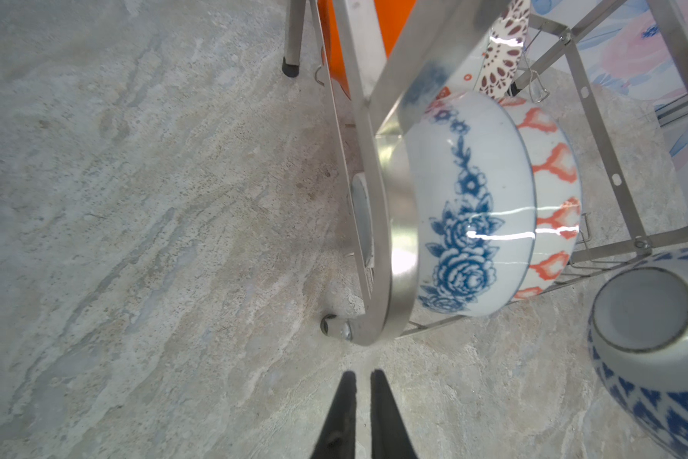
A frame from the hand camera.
Check the distance from my fingertips to the dish rack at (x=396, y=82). ~92 mm.
